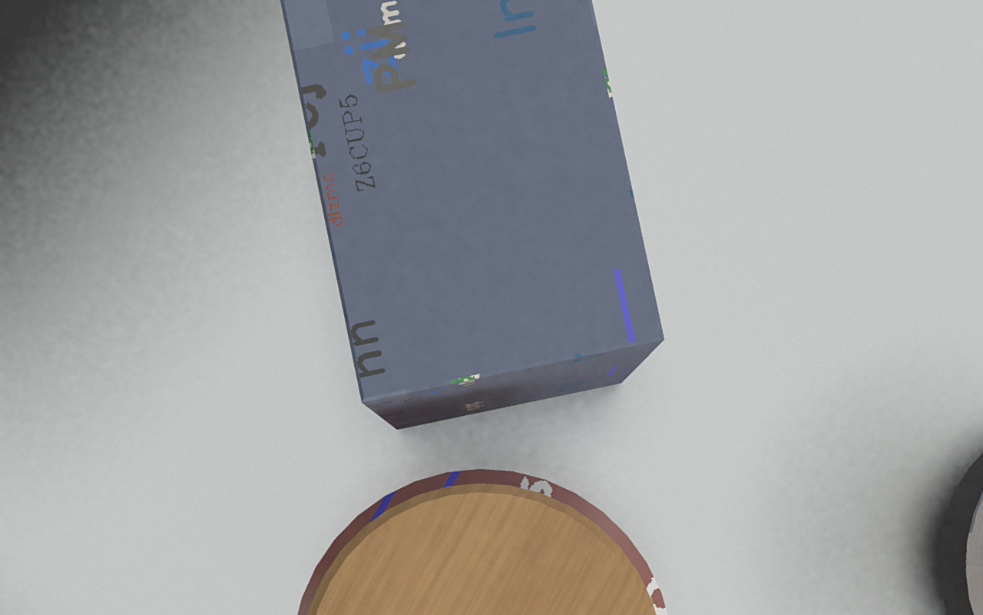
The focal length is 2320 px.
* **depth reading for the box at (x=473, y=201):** 49 cm
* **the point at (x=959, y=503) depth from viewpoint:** 65 cm
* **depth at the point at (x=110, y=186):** 67 cm
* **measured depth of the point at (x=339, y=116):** 49 cm
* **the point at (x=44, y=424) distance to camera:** 66 cm
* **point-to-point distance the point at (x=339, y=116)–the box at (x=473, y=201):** 3 cm
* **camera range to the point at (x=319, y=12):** 50 cm
